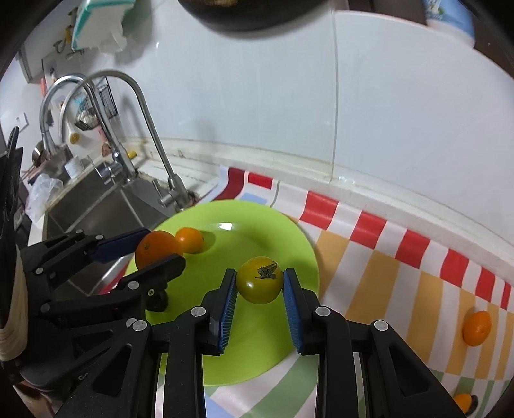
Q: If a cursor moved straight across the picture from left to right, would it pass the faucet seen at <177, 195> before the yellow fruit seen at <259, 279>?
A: Yes
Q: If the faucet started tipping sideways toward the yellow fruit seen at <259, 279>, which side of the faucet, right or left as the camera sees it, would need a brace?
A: Right
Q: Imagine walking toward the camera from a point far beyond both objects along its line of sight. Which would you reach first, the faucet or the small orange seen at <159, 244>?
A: The faucet
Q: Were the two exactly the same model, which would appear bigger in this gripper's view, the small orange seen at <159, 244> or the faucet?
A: The small orange
